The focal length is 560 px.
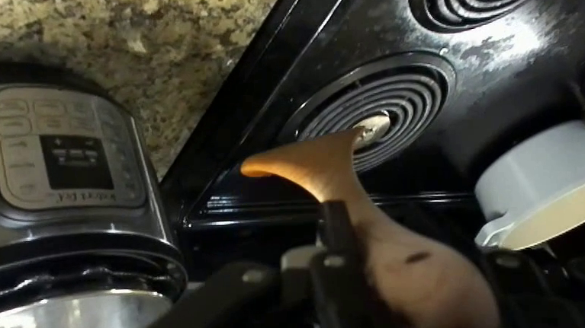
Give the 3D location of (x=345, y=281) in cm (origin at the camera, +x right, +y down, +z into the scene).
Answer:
(1.1, 2.5, 11.8)

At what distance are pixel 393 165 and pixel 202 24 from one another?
377 millimetres

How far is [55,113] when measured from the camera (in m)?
0.409

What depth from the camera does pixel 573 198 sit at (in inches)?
33.13

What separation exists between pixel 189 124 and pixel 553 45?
0.433 metres

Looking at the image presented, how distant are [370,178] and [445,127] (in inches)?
4.85

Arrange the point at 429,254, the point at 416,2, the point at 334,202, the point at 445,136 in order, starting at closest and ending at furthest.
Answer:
the point at 429,254 < the point at 334,202 < the point at 416,2 < the point at 445,136

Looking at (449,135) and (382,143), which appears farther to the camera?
(449,135)

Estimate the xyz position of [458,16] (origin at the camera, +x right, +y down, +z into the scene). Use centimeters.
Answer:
(15.5, -13.8, 53.3)

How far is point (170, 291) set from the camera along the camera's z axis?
451 millimetres

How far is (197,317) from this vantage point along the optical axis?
105 mm

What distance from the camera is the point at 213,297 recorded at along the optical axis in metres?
0.112

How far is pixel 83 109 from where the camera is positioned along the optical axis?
429 millimetres

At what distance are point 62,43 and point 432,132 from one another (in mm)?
469

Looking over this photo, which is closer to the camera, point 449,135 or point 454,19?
point 454,19

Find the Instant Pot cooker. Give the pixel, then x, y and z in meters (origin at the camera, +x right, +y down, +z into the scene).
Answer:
(5, 214), at (-0.184, 0.032, 0.355)

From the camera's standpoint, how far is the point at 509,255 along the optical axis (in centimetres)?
13.3

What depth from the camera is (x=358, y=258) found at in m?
0.131
